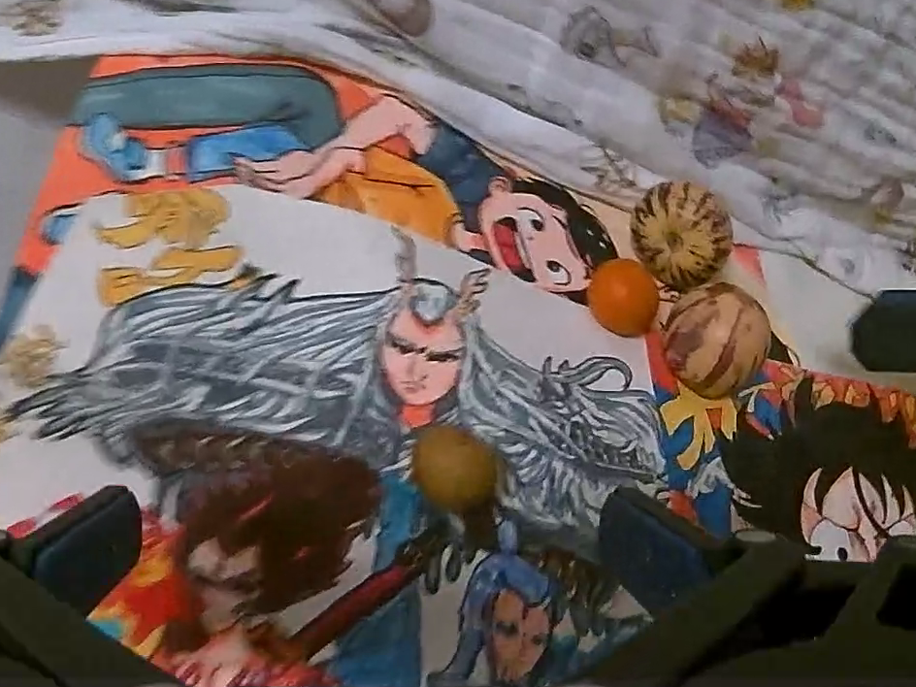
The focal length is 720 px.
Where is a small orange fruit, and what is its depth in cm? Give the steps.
Pixel: (625, 296)
Endpoints: (622, 258), (622, 335)
Apparent size = 335 − 258 = 77 px
True size ≈ 3.4 cm
Depth = focal length × true size ÷ apparent size = 720 × 3.4 ÷ 77 = 31.8 cm
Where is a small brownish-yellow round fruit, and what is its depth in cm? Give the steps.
Pixel: (452, 462)
Endpoints: (411, 461), (497, 478)
Apparent size = √((497 − 411)² + (478 − 461)²) = 88 px
True size ≈ 2.9 cm
Depth = focal length × true size ÷ apparent size = 720 × 2.9 ÷ 88 = 23.7 cm
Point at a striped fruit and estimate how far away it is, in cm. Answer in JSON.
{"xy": [679, 230], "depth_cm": 32.2}
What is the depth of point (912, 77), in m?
0.293
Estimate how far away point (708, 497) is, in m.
0.267
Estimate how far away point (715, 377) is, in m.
0.286
